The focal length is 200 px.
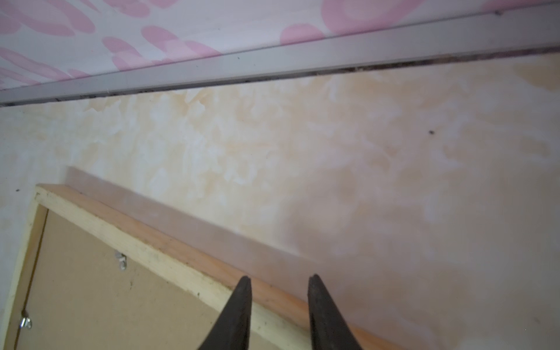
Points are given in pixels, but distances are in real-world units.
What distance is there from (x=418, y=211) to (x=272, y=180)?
79 millimetres

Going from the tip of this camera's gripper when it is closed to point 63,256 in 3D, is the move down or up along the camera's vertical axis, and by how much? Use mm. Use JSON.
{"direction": "down", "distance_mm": 26}

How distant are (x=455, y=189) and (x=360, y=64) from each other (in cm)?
8.3

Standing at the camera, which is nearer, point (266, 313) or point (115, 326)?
point (266, 313)

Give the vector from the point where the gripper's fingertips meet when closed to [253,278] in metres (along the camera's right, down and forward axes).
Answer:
(-0.014, 0.009, 0.025)

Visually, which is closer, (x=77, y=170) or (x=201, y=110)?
(x=201, y=110)

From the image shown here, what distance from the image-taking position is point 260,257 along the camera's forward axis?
0.123m

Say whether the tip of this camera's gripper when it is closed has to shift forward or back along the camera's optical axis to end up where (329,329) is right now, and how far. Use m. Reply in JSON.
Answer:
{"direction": "back", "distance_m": 0.032}

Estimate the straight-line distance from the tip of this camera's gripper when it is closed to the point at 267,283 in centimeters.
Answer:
2.7

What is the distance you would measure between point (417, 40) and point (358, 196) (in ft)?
0.300

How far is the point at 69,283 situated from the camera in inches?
7.39

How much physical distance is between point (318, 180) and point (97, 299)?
0.214m

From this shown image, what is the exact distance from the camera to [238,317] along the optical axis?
0.068 metres

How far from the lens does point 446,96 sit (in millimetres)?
97

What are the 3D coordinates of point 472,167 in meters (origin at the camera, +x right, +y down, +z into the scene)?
(0.090, -0.003, 0.091)

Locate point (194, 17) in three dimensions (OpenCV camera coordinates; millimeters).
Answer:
(-60, -106, 140)

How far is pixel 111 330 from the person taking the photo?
0.161 m

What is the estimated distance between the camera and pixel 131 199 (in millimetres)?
169

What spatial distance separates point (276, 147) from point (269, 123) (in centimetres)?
1.6

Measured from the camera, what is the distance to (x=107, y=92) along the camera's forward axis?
8.29 inches

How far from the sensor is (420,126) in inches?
3.93

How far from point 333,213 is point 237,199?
0.206 feet

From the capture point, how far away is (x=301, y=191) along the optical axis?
118mm

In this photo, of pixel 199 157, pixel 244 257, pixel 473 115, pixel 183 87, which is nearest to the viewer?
pixel 473 115

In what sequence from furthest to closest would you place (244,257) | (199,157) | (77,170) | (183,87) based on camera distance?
1. (77,170)
2. (183,87)
3. (199,157)
4. (244,257)

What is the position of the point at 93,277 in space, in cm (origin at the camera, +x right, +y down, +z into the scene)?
(-16.6, 8.6, 17.5)

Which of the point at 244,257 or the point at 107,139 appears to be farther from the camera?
the point at 107,139
